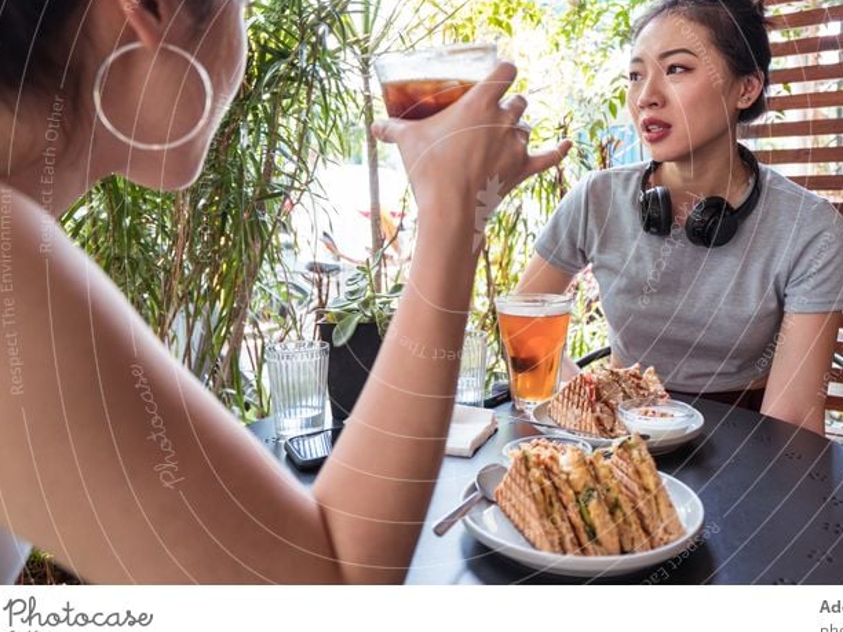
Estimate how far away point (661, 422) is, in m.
0.59
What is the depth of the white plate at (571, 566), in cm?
37.1
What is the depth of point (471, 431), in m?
0.59
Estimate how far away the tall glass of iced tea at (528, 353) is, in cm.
64.7
